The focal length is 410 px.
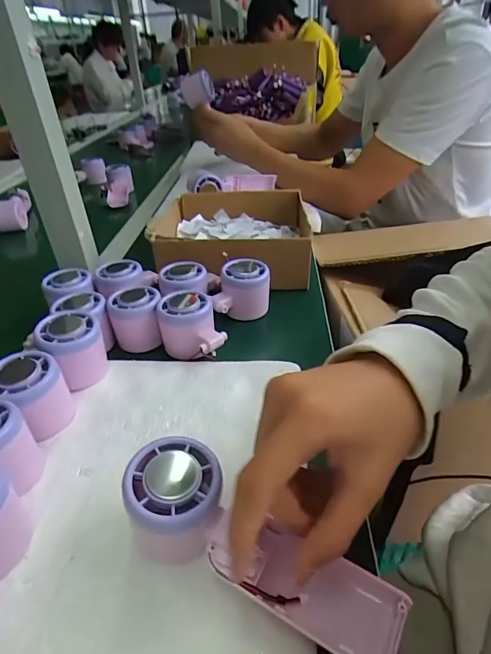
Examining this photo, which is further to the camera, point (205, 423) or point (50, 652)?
point (205, 423)

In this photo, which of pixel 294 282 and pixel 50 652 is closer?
pixel 50 652

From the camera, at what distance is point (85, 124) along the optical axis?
1542mm

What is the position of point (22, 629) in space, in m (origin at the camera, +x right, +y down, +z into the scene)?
(-0.122, 0.166, 0.222)

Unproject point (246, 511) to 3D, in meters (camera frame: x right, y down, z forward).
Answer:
(0.001, 0.085, 0.187)

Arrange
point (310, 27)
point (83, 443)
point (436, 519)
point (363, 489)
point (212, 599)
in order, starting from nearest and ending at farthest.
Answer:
1. point (363, 489)
2. point (212, 599)
3. point (83, 443)
4. point (436, 519)
5. point (310, 27)

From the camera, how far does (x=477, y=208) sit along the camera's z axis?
33.84 inches

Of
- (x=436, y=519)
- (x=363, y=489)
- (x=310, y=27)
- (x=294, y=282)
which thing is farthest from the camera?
(x=310, y=27)

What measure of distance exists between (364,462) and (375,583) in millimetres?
73

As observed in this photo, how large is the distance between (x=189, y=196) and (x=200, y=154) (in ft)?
1.916

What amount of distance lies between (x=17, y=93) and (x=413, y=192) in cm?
66.3

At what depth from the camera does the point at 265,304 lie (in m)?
0.479

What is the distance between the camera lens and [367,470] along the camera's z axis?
0.675 ft

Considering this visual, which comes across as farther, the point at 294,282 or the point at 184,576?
the point at 294,282

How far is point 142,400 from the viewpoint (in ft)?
1.190

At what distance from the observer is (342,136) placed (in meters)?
1.102

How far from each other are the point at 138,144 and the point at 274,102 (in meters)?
0.423

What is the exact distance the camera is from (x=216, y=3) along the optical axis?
1719 mm

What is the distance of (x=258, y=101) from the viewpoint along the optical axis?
1.173m

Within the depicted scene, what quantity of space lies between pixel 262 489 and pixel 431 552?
0.258 metres

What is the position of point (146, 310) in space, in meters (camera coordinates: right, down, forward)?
(-0.101, -0.017, 0.421)

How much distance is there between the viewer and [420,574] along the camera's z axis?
1.152 feet

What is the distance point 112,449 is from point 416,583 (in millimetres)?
279
